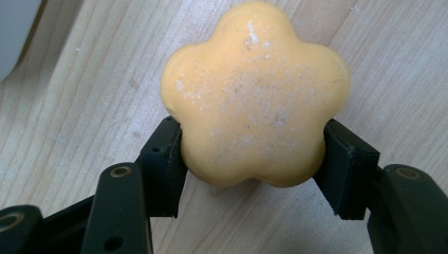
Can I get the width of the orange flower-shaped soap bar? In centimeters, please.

5.5 cm

